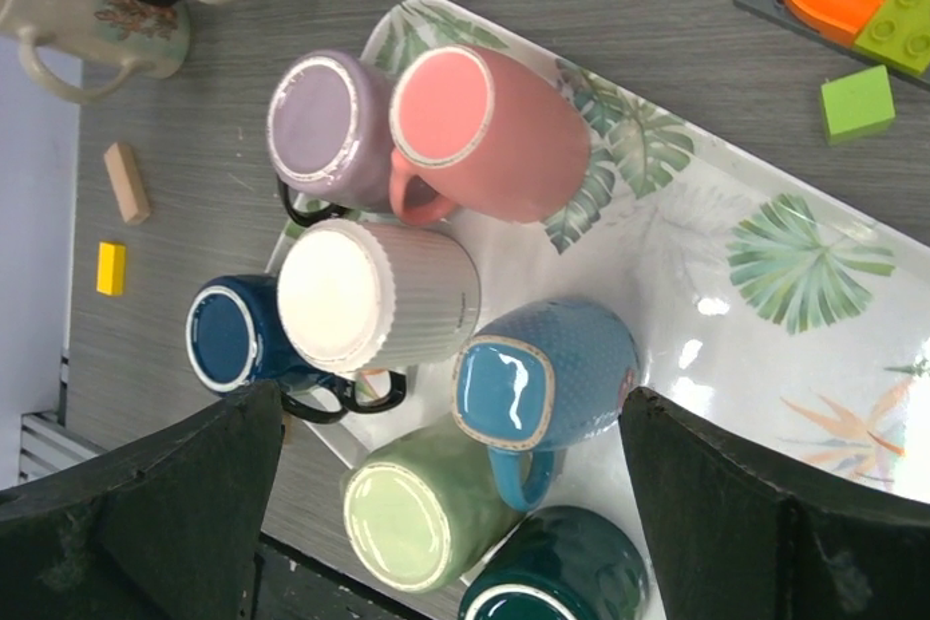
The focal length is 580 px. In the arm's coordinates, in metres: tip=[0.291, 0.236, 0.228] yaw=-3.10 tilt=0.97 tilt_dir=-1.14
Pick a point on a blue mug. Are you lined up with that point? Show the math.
Blue mug: at (545, 375)
Going straight down, the gripper lands at: (604, 362)
Offset right in the picture ≈ -0.013 m
Offset up in the picture ≈ -0.002 m
Picture right, in the arm's axes = (cos(yaw), sin(yaw)) = (cos(-3.10), sin(-3.10)) = (-0.999, -0.042)
Picture up, in the arm's axes = (-sin(yaw), cos(yaw)) = (0.042, -0.999)
Move = offset right × picture right + offset up × picture up = -0.013 × (-0.999, -0.042) + (-0.002) × (0.042, -0.999) = (0.013, 0.003) m
New position = tip + move = (0.291, 0.236) + (0.013, 0.003) = (0.304, 0.239) m
Distance to move = √(0.013² + 0.003²) = 0.013 m
Lined up (within 0.02 m)? 0.013 < 0.02, so yes
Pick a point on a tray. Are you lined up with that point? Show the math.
Tray: at (824, 335)
Going straight down, the gripper lands at: (604, 362)
Offset right in the picture ≈ 0.095 m
Offset up in the picture ≈ 0.013 m
Picture right, in the arm's axes = (cos(yaw), sin(yaw)) = (cos(-3.10), sin(-3.10)) = (-0.999, -0.042)
Picture up, in the arm's axes = (-sin(yaw), cos(yaw)) = (0.042, -0.999)
Move = offset right × picture right + offset up × picture up = 0.095 × (-0.999, -0.042) + 0.013 × (0.042, -0.999) = (-0.094, -0.017) m
New position = tip + move = (0.291, 0.236) + (-0.094, -0.017) = (0.197, 0.219) m
Distance to move = √((-0.094)² + (-0.017)²) = 0.096 m
Lined up (within 0.02 m)? 0.096 ≥ 0.02, so no
